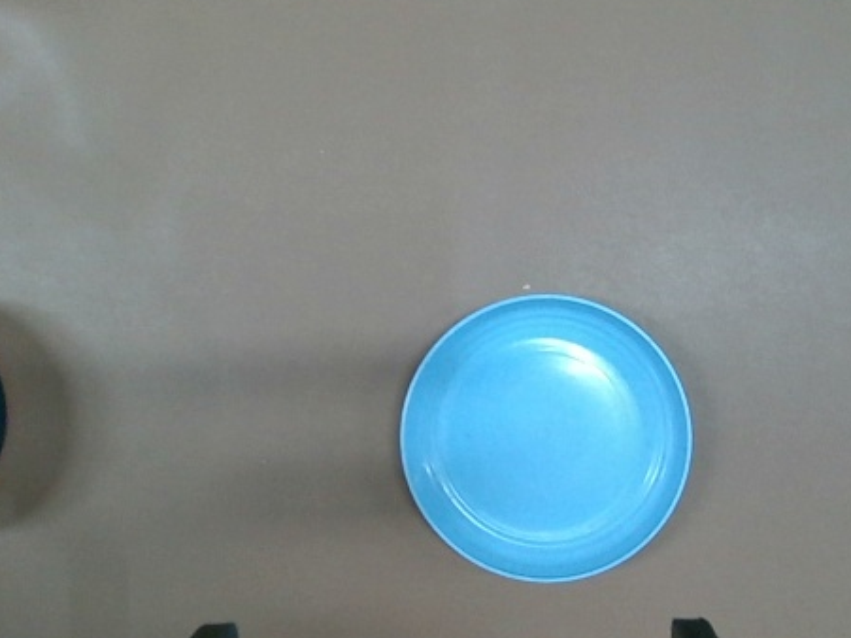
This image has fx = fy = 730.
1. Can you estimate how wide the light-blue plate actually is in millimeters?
198 mm.
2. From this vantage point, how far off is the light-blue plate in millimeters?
509 mm.
